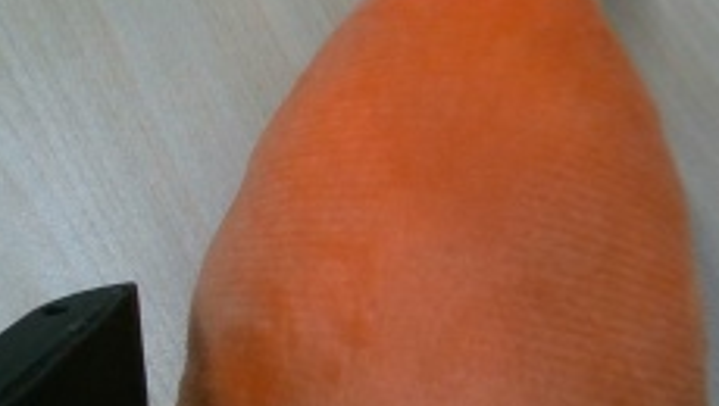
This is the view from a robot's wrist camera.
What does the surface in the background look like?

Pale, wood-grained surface

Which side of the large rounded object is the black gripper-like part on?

The black part is to the left of the large rounded object.

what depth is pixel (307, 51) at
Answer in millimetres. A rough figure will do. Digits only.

140

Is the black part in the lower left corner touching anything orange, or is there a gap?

There is a gap

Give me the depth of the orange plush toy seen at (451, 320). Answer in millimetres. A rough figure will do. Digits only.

75

